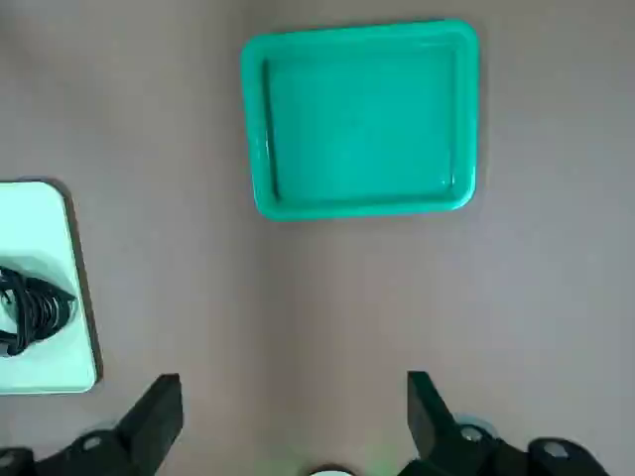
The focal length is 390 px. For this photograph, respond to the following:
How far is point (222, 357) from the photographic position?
682 mm

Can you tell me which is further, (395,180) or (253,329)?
(253,329)

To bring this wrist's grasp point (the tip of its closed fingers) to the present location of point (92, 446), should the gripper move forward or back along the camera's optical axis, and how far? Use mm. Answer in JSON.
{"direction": "back", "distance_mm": 62}

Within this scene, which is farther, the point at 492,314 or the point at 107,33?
the point at 492,314

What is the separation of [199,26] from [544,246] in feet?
2.075

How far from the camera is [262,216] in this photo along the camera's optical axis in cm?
62.0

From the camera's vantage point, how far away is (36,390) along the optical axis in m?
0.701

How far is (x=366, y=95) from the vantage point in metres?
0.574

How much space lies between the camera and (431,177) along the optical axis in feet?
1.967

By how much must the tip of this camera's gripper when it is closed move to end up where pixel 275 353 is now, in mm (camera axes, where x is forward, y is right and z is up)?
(521, -68, -146)

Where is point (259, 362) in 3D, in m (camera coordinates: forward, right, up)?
(0.682, -0.105, -0.218)

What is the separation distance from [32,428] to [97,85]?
0.648 meters

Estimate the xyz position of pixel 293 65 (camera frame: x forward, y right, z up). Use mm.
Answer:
(567, -38, 258)

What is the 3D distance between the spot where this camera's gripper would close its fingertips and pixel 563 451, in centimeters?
9.4

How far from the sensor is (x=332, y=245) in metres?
0.628

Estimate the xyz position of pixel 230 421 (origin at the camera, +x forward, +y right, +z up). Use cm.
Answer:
(71.2, -16.4, -34.0)

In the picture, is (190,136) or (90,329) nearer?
(190,136)

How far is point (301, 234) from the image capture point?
0.625 meters

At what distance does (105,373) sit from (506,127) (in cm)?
80.0

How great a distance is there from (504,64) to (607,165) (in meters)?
0.226

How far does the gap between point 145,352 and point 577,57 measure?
841 millimetres

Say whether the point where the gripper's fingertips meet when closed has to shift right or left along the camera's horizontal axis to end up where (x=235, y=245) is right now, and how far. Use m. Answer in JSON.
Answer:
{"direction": "left", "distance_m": 0.128}

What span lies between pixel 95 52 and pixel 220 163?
0.243m

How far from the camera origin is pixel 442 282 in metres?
0.638

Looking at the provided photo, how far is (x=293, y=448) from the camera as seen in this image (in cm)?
72.2
